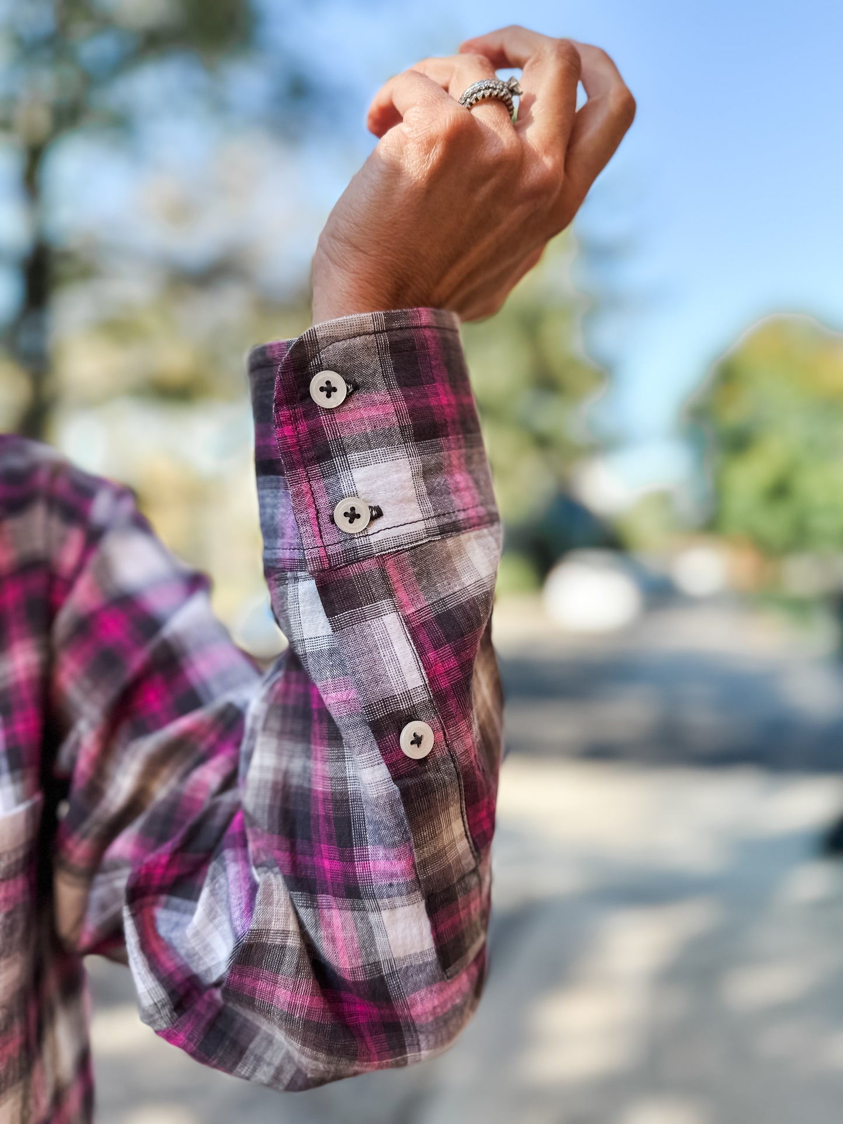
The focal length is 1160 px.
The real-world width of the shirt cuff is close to 77 mm.
